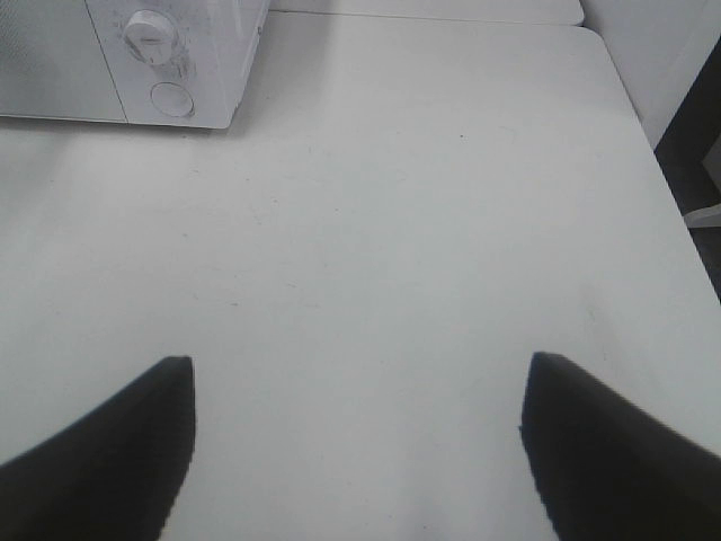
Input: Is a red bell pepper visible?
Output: no
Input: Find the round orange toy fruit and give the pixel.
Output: no round orange toy fruit visible
Input: I want to know how far the white table at pixel column 394, row 225 is from the camera.
Output: 18.4 inches
Input: If you measured from the camera, would point column 700, row 480 or point column 2, row 198 be closer?
Output: point column 700, row 480
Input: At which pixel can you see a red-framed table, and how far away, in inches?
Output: no red-framed table visible
Input: From this vantage point, how far off is point column 204, row 433?
Output: 13.9 inches
